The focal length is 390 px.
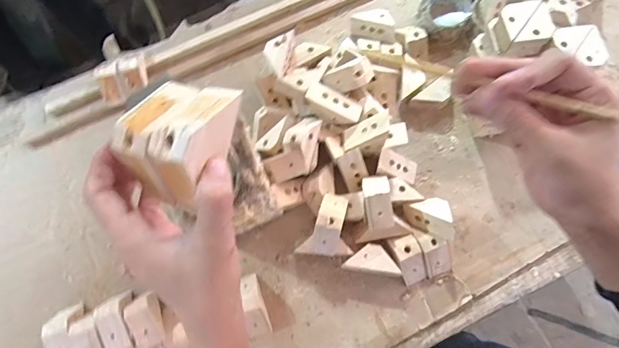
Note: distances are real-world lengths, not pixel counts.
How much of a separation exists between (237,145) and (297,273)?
21.8 centimetres

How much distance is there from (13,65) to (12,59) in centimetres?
2.2

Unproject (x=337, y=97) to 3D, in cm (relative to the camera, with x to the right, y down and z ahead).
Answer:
(4.2, -11.4, 58.8)

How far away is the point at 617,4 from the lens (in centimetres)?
70.7

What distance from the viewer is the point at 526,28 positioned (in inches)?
20.72

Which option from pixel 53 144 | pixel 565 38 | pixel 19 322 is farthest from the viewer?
pixel 53 144

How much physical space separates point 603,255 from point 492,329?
47.89 inches

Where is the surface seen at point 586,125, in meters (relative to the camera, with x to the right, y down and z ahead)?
(0.177, -0.031, 0.251)

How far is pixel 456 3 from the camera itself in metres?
0.678

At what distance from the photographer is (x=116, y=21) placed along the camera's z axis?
169.9 cm

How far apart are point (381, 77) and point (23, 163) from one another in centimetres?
60.6

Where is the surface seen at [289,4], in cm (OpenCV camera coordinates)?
(-3.7, -31.7, 73.5)

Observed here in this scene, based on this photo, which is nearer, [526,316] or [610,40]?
[610,40]

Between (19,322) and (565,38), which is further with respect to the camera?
(19,322)

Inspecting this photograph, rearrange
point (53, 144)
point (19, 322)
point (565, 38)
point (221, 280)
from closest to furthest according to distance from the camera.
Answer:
point (221, 280), point (565, 38), point (19, 322), point (53, 144)

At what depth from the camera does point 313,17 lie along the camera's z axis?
28.45 inches

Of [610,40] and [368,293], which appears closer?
[368,293]

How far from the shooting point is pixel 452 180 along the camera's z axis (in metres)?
0.623

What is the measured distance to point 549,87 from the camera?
0.255 meters

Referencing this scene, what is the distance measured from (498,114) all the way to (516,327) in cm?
134.9

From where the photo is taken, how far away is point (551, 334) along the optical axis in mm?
1317

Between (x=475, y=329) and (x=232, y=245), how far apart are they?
4.399ft

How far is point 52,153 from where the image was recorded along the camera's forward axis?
656 mm
